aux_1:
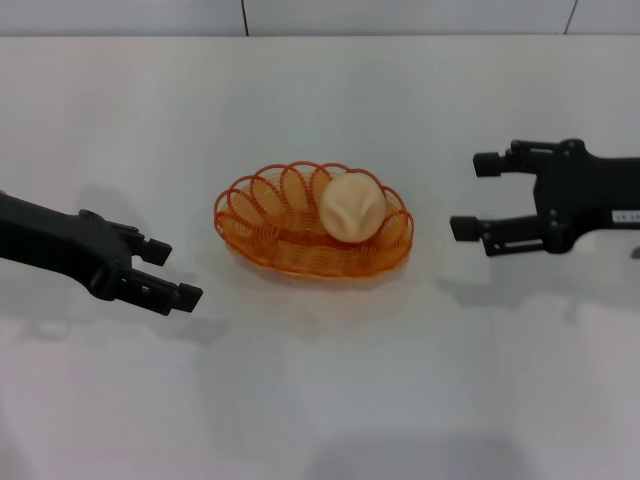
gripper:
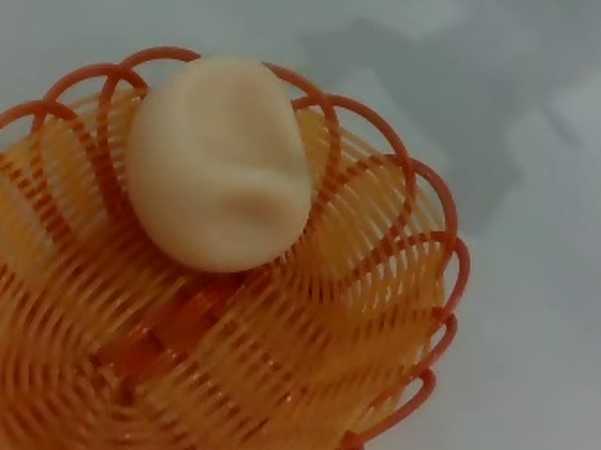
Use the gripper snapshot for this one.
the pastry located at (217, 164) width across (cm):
5.3
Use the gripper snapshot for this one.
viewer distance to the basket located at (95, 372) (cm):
28.5
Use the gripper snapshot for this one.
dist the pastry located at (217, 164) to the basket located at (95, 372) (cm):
6.5
